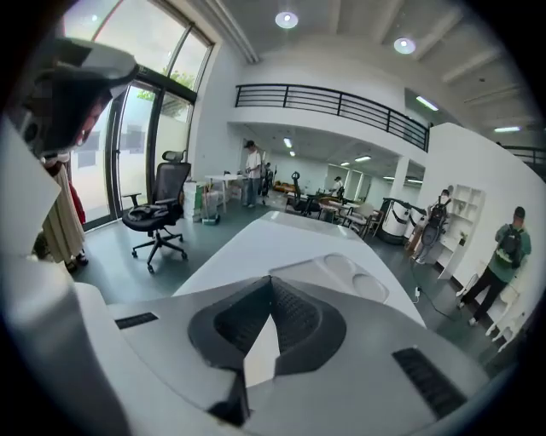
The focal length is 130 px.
point 171,171 depth (from camera): 130 centimetres.
far object point 264,117 vs point 359,247: Point 264,117.
point 187,115-point 159,169 closer to camera: Point 159,169.
less depth (point 217,124 vs point 361,191): Point 217,124.
real distance point 171,171 to point 359,247: 201 centimetres.
d(point 264,117, point 187,115): 214 centimetres.
